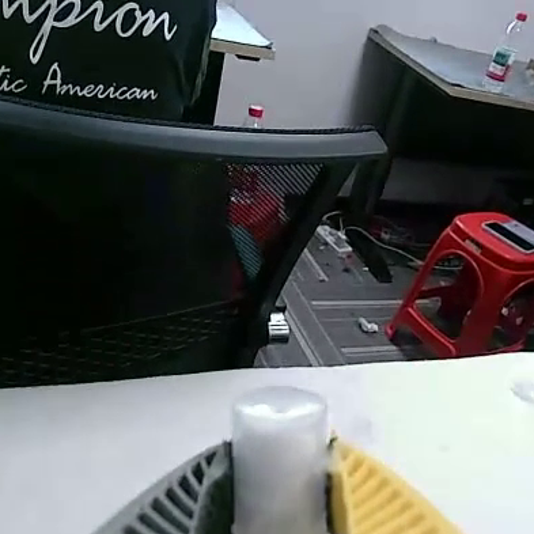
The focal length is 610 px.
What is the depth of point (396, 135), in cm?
214.7
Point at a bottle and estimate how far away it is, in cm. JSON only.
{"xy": [504, 55], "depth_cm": 179.4}
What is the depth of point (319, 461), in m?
0.12
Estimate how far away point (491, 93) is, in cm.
179.2
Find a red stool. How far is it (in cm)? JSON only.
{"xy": [497, 291], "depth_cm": 163.0}
